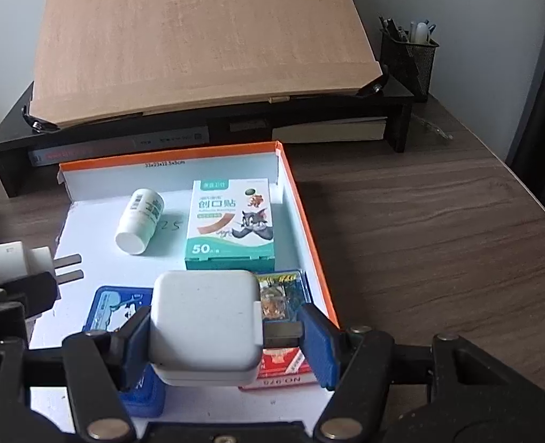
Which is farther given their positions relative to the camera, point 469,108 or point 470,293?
point 469,108

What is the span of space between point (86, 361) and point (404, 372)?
74 millimetres

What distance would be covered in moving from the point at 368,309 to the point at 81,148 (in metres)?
0.370

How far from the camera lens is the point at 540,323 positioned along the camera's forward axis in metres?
0.281

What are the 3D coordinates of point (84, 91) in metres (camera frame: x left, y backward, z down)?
(0.187, -0.355, -0.132)

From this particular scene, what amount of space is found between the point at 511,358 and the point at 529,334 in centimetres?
3.4

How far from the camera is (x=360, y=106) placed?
1.354ft

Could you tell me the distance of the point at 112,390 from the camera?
0.218ft

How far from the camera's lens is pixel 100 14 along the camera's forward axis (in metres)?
0.394

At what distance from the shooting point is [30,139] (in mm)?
358

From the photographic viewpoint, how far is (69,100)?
35.1 centimetres

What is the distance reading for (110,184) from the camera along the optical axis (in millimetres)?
382

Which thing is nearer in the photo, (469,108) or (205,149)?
(205,149)

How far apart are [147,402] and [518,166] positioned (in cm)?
85.8

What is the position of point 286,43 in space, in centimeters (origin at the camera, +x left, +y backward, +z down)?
(-2.0, -40.8, -19.4)

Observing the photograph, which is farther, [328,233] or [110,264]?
[328,233]

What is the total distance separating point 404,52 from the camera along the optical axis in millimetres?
526
